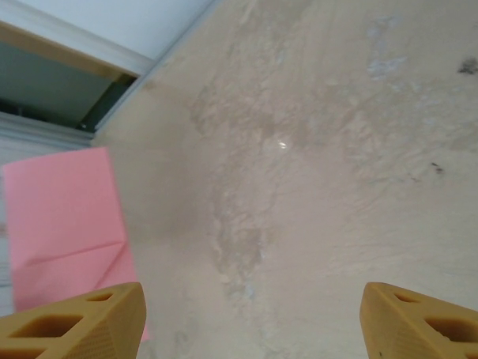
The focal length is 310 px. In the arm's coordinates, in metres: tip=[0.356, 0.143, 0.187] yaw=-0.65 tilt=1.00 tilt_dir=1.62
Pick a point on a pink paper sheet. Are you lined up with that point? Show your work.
Pink paper sheet: at (63, 218)
Spot straight below the gripper: (434, 275)
Offset right in the image ≈ -0.260 m
Offset up in the image ≈ 0.048 m
Image right, in the arm's axes = (cos(yaw), sin(yaw)) = (cos(-0.65), sin(-0.65)) = (0.796, -0.605)
Image up, in the arm's axes = (-sin(yaw), cos(yaw)) = (0.605, 0.796)
Move = offset right × image right + offset up × image up = -0.260 × (0.796, -0.605) + 0.048 × (0.605, 0.796) = (-0.178, 0.196) m
New position = tip + move = (0.356, 0.143) + (-0.178, 0.196) = (0.178, 0.339) m
Length of the move = √((-0.178)² + 0.196²) = 0.265 m
Lined up (within 0.02 m)? 0.265 ≥ 0.02, so no
